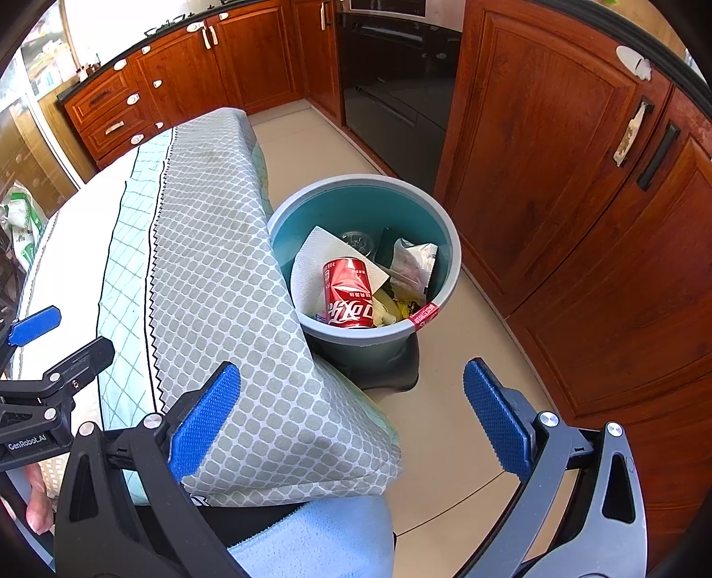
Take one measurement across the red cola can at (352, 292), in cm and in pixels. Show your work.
Real size ~ 5.6 cm
Endpoints: (324, 295), (371, 291)
Size in pixels = sqrt((371 - 324)**2 + (295 - 291)**2) = 47 px
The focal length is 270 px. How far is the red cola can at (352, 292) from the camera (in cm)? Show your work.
Distance = focal length * real size / size in pixels = 270 * 5.6 / 47 = 32.2 cm
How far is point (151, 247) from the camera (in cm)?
25.1
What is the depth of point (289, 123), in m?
1.248
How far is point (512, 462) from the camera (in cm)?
6.0
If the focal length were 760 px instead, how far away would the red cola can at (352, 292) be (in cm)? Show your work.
Distance = focal length * real size / size in pixels = 760 * 5.6 / 47 = 90.6 cm
